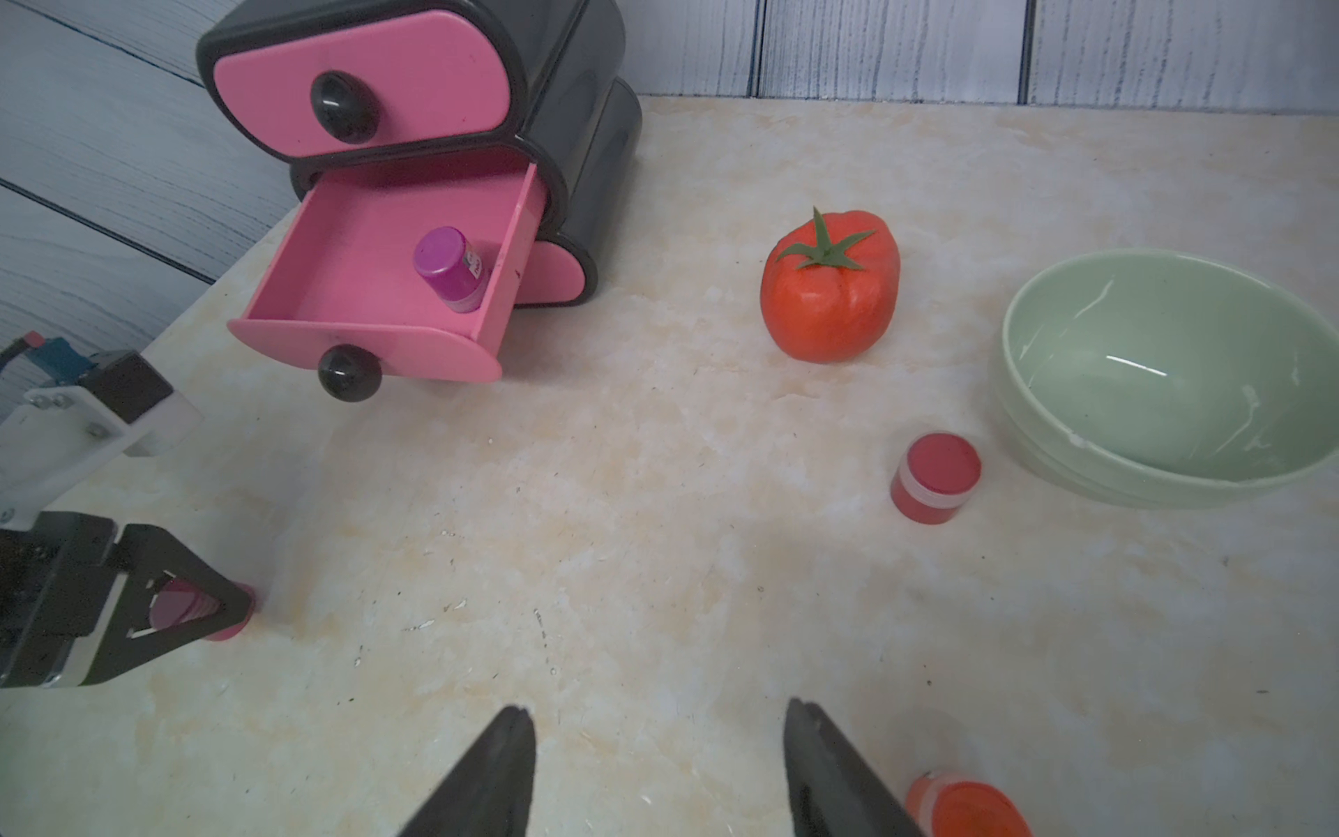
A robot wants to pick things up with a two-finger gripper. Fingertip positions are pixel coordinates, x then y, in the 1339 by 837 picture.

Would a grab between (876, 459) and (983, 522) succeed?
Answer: Yes

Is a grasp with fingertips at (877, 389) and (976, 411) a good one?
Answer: No

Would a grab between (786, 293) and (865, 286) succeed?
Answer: No

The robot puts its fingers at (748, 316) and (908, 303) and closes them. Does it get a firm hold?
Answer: Yes

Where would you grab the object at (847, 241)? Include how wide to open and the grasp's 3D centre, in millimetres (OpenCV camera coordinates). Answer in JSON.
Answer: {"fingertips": [[748, 292], [911, 299]], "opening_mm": 90, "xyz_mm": [96, -80, 271]}

